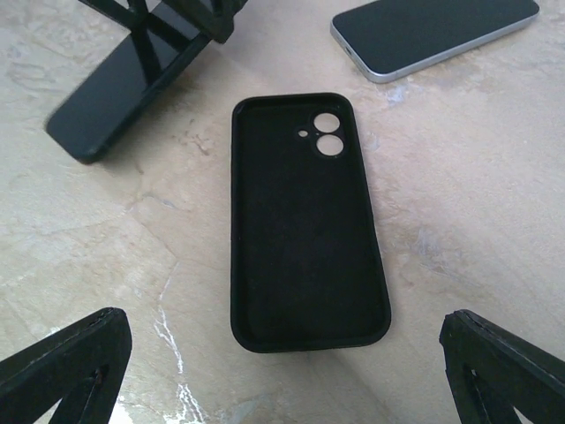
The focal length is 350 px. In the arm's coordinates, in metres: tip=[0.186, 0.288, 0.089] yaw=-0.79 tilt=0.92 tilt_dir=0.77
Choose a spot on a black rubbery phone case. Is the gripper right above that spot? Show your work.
Black rubbery phone case: pixel (309, 286)
Going straight down, the gripper lands at: (283, 351)
Offset right in the picture ~ 0.013 m
Offset up in the picture ~ 0.031 m
Picture right, in the arm's axes = (cos(yaw), sin(yaw)) = (cos(-0.79), sin(-0.79)) = (0.704, -0.710)
Picture up, in the arm's axes = (-sin(yaw), cos(yaw)) = (0.710, 0.704)
Move = offset right * picture right + offset up * picture up = 0.013 * (0.704, -0.710) + 0.031 * (0.710, 0.704) = (0.031, 0.013) m
Target = tip + move = (0.186, 0.288) + (0.031, 0.013) = (0.217, 0.301) m
Length of the move = sqrt(0.031**2 + 0.013**2) = 0.034 m
Lined up (within 0.02 m)? 0.034 >= 0.02, so no
